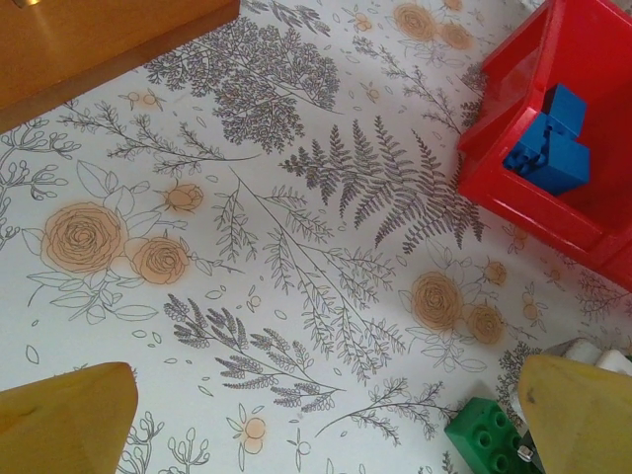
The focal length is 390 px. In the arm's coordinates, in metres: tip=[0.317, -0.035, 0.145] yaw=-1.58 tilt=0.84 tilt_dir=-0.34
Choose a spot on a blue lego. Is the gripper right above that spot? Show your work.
Blue lego: at (565, 109)
Spot straight below the gripper: (246, 374)
Offset right in the picture ≈ 0.235 m
Offset up in the picture ≈ 0.195 m
Picture right, in the arm's axes = (cos(yaw), sin(yaw)) = (cos(-1.58), sin(-1.58)) = (-0.009, -1.000)
Picture up, in the arm's axes = (-sin(yaw), cos(yaw)) = (1.000, -0.009)
Move = offset right · picture right + offset up · picture up = 0.235 · (-0.009, -1.000) + 0.195 · (1.000, -0.009) = (0.193, -0.237) m
Target = tip + move = (0.317, -0.035) + (0.193, -0.237) = (0.510, -0.272) m
Length of the move = √(0.193² + (-0.237)²) = 0.306 m
Lined up (within 0.02 m)? 0.306 ≥ 0.02, so no
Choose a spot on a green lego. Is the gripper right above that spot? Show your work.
Green lego: at (481, 432)
Spot straight below the gripper: (246, 374)
Offset right in the picture ≈ 0.136 m
Offset up in the picture ≈ -0.035 m
Picture right, in the arm's axes = (cos(yaw), sin(yaw)) = (cos(-1.58), sin(-1.58)) = (-0.009, -1.000)
Picture up, in the arm's axes = (-sin(yaw), cos(yaw)) = (1.000, -0.009)
Move = offset right · picture right + offset up · picture up = 0.136 · (-0.009, -1.000) + (-0.035) · (1.000, -0.009) = (-0.036, -0.136) m
Target = tip + move = (0.317, -0.035) + (-0.036, -0.136) = (0.281, -0.171) m
Length of the move = √((-0.036)² + (-0.136)²) = 0.141 m
Lined up (within 0.02 m)? 0.141 ≥ 0.02, so no
